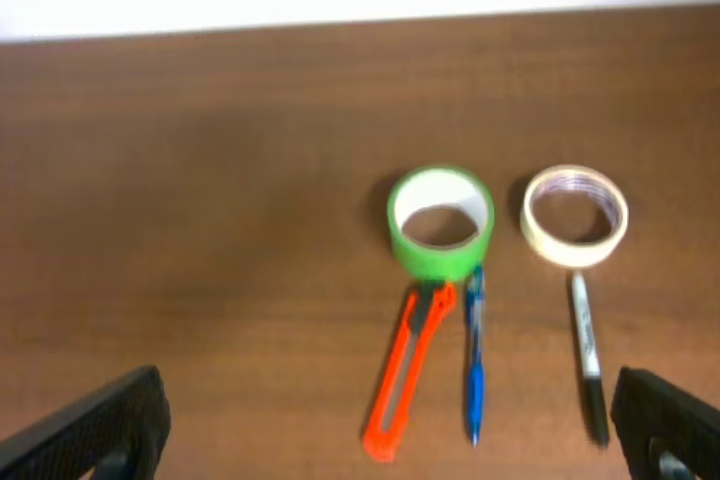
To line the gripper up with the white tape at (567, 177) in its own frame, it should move 16.2 cm right and 8.0 cm down.
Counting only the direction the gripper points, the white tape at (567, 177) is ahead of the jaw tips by 35.2 cm.
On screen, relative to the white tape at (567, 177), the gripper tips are lower.
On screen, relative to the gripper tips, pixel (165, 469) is lower.
